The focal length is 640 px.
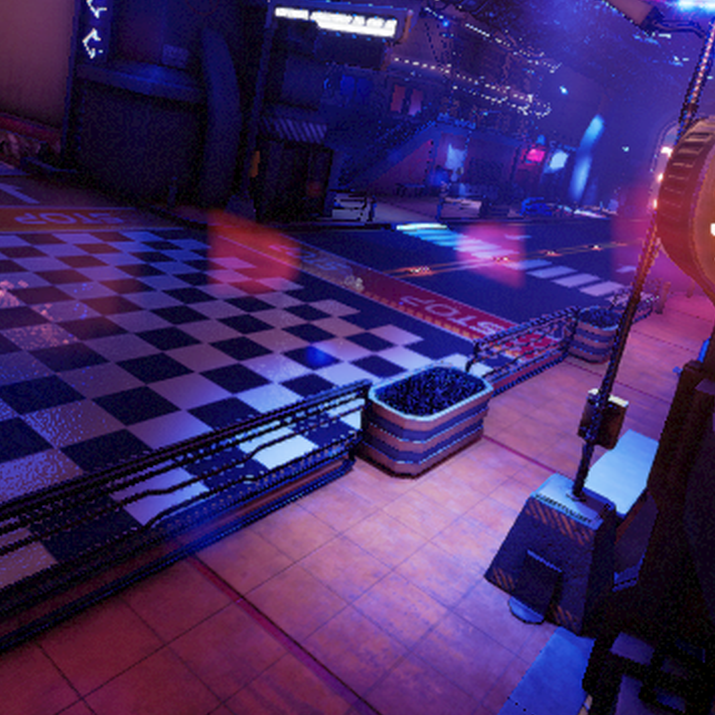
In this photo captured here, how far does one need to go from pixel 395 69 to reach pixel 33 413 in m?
42.9

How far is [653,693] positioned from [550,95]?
65220 mm

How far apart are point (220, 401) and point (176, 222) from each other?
475 inches

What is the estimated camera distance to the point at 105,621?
5.80 meters

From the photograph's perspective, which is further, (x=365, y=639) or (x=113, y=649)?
(x=365, y=639)

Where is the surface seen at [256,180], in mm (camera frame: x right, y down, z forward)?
(-3571, -6416, 22436)

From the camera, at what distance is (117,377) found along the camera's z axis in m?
10.1

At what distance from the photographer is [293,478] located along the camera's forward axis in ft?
26.8

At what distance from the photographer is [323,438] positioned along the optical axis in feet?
31.5

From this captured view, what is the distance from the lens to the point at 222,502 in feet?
24.6

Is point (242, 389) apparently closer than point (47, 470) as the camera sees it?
No

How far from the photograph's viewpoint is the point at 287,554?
6.92 m

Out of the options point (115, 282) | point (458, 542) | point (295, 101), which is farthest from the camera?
point (295, 101)

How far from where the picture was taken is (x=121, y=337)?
37.7 feet

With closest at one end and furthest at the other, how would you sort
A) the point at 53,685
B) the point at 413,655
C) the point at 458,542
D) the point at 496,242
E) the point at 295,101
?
the point at 53,685, the point at 413,655, the point at 458,542, the point at 295,101, the point at 496,242

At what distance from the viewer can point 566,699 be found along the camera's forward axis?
5888mm

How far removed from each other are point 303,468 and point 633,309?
13.2 feet

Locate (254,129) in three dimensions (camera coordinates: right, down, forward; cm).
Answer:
(-331, -742, 2008)

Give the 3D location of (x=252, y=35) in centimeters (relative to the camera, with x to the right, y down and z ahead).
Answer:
(-383, -1180, 2211)

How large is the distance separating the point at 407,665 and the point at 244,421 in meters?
2.56

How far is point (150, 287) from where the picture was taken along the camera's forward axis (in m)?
14.2

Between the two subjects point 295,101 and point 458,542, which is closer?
point 458,542

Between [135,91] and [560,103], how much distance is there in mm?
51529
